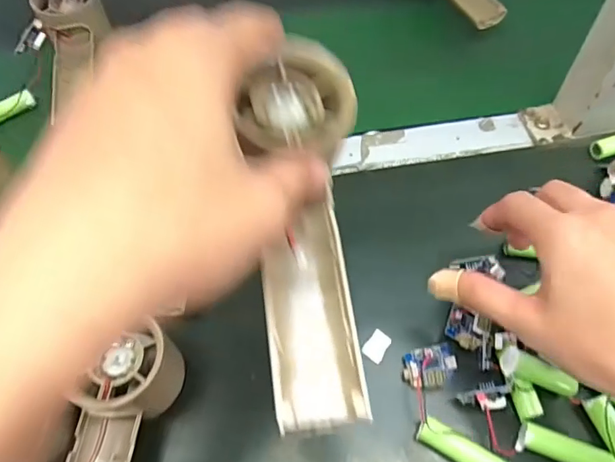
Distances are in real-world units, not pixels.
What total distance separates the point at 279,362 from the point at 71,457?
0.528 feet

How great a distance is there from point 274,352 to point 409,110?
366 mm

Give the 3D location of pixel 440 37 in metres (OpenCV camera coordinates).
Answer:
(0.134, -0.195, 0.497)

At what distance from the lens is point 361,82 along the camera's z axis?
0.484m

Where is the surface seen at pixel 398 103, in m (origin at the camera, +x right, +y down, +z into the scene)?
(0.091, -0.126, 0.489)

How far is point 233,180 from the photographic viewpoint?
0.463ft

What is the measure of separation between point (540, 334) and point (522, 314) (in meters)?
0.013

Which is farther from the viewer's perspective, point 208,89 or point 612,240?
point 612,240

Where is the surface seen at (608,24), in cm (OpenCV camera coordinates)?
(20.5, -14.1, 33.5)

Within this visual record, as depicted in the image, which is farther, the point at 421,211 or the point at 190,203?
the point at 421,211

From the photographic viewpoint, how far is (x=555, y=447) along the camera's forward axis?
27.9 centimetres

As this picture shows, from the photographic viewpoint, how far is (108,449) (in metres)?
0.271

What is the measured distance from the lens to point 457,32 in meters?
0.495

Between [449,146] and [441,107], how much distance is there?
100 mm

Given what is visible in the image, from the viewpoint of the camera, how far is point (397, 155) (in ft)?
1.315

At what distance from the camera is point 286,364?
18.4 cm

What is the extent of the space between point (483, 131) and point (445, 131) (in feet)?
0.101

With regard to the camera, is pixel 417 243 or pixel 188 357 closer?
pixel 188 357

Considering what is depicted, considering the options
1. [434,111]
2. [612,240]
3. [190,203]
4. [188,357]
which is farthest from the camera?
[434,111]

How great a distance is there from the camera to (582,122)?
1.264 feet

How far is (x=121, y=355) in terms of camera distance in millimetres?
275

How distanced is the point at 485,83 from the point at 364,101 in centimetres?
12.0

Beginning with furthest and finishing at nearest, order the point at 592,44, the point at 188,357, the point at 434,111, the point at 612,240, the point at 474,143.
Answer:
the point at 434,111, the point at 474,143, the point at 592,44, the point at 188,357, the point at 612,240
